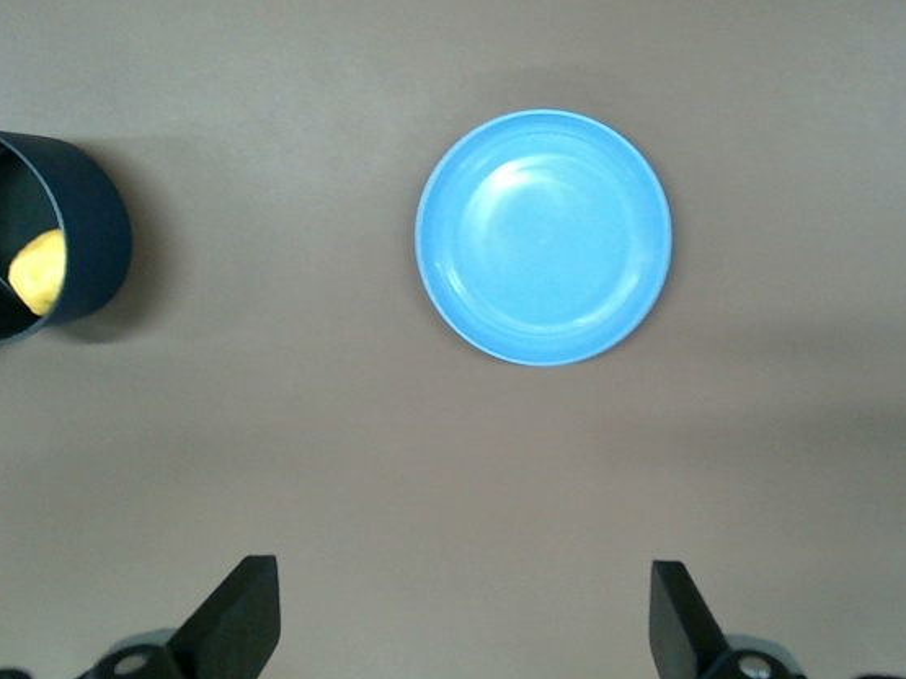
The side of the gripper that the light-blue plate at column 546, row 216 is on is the right.
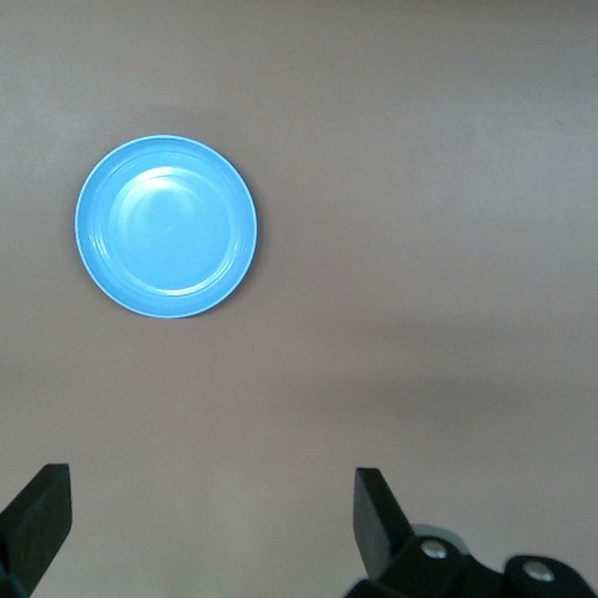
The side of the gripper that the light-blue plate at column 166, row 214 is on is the left.
